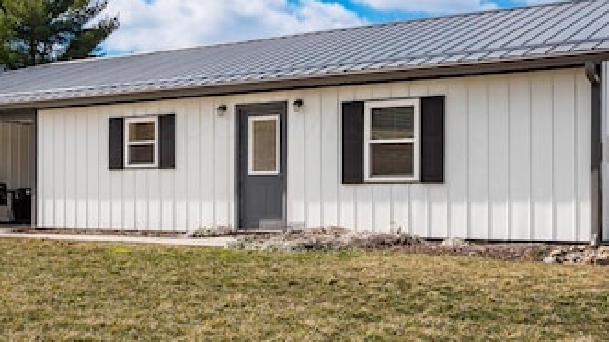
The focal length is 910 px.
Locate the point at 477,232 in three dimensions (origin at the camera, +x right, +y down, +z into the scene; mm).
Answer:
(2206, 782, 11837)

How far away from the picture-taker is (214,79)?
13880 mm

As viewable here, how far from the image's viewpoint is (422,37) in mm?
14060

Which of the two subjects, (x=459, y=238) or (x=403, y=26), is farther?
(x=403, y=26)

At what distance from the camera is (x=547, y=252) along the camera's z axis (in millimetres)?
10665

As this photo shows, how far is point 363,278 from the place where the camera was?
8664 millimetres

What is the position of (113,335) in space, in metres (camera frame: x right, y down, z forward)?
(-1.44, 1.23, 6.86)

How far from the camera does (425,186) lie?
12.2 metres

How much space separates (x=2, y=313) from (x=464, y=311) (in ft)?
12.5

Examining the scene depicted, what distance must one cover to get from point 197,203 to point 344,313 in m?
7.40

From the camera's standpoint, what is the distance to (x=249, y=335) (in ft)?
22.1

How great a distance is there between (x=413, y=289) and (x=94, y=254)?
14.2ft

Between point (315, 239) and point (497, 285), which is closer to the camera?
point (497, 285)

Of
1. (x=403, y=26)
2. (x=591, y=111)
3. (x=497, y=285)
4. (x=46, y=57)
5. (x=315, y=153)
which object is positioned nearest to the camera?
(x=497, y=285)

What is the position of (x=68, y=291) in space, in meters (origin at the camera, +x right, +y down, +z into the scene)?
(-2.19, 1.12, 8.45)

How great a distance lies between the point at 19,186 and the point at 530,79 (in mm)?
12687

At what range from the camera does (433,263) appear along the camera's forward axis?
953 centimetres

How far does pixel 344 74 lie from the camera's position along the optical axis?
12.5 m

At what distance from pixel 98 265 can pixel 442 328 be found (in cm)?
441

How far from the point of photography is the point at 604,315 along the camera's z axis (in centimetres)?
729

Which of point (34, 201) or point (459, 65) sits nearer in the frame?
point (459, 65)

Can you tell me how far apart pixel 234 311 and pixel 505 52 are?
5610 mm

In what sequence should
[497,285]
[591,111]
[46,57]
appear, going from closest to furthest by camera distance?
[497,285], [591,111], [46,57]
